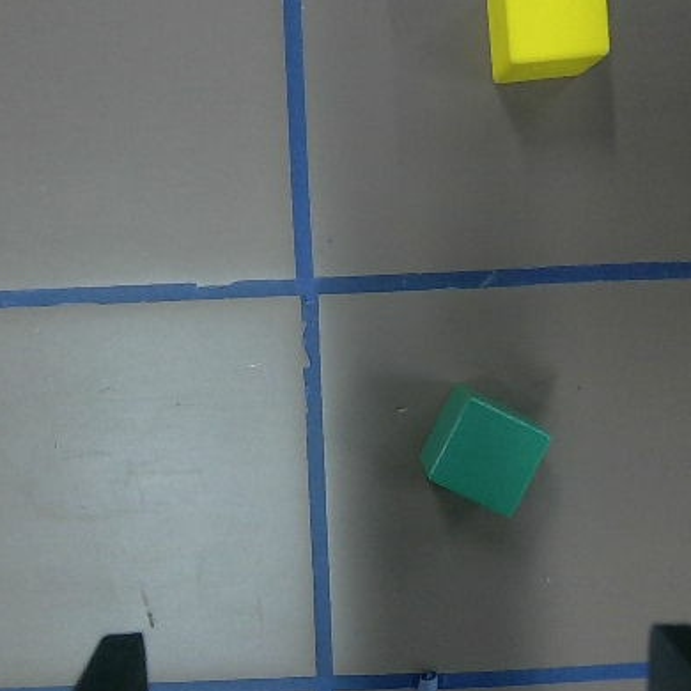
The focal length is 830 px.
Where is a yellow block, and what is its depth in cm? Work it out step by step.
Pixel: (551, 15)
Edges: (488, 24), (608, 12)
Size in pixels = sqrt((608 - 488)^2 + (24 - 12)^2) = 121 px
Real size: about 6.1 cm
Depth = focal length * real size / size in pixels = 830 * 6.1 / 121 = 41.8 cm
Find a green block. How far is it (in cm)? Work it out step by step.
Pixel: (484, 450)
Edges: (461, 497), (506, 407)
Size in pixels = sqrt((506 - 461)^2 + (497 - 407)^2) = 101 px
Real size: about 5.6 cm
Depth = focal length * real size / size in pixels = 830 * 5.6 / 101 = 46.0 cm
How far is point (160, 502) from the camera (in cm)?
50.0
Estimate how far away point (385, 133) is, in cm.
46.4
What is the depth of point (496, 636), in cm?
51.3
